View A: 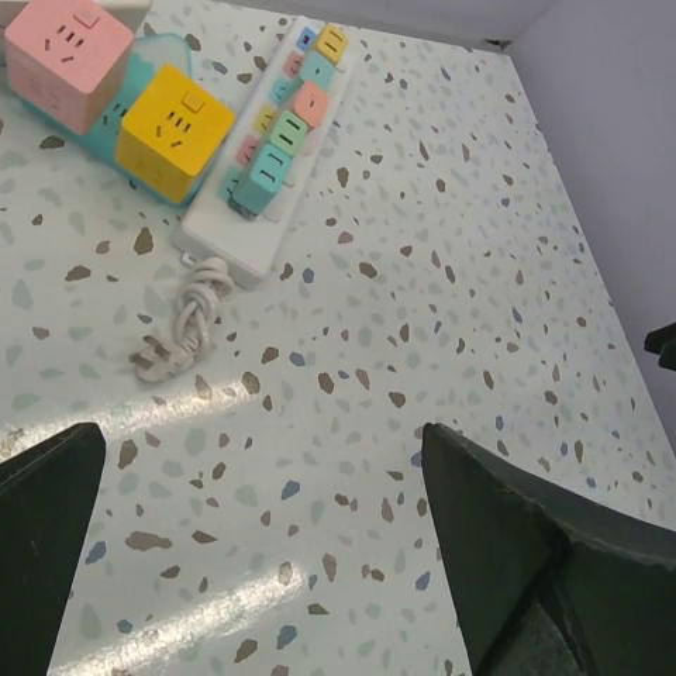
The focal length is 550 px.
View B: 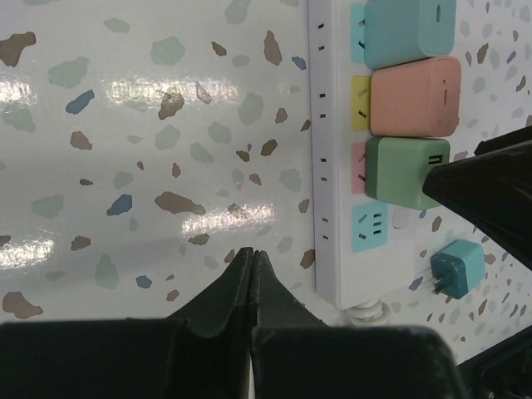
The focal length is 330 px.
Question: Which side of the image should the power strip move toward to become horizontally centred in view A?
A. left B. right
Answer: B.

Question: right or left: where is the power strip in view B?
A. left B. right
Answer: B.

